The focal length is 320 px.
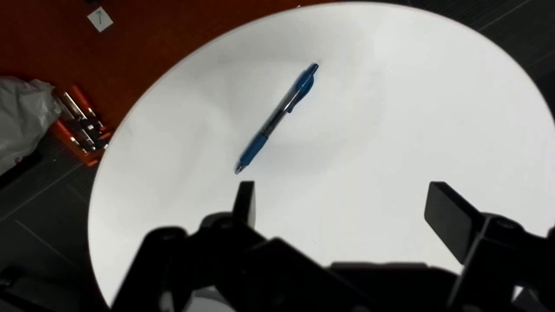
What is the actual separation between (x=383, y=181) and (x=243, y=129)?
0.185 metres

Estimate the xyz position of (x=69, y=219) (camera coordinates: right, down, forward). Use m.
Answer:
(-0.786, 0.232, 1.186)

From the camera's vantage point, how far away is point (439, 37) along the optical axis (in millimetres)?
328

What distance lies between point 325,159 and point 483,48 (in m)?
0.205

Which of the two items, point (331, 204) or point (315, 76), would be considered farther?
point (331, 204)

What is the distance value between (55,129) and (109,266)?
2.890ft

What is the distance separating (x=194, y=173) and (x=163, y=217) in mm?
67

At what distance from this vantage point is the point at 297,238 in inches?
16.13

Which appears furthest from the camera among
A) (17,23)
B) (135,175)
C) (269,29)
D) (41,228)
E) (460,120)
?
(41,228)

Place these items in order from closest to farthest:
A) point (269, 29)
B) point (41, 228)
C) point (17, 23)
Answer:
point (269, 29) → point (17, 23) → point (41, 228)

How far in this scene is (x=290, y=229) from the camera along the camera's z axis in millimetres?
403

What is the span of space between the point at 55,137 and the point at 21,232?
16.96 inches

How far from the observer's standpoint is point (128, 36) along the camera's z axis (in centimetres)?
96.8

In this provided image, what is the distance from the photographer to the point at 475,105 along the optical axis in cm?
36.8

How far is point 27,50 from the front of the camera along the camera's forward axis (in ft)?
3.106

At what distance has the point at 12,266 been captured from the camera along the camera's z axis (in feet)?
4.051

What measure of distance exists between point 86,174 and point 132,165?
955 millimetres

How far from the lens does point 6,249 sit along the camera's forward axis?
1201 millimetres

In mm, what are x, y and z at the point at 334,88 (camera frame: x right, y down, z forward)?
(57, -71, 330)

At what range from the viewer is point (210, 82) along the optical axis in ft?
1.009

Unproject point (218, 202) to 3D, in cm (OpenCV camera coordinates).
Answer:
(-7.1, 5.2, 37.1)

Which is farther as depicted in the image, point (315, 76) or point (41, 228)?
point (41, 228)

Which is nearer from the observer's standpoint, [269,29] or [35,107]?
[269,29]
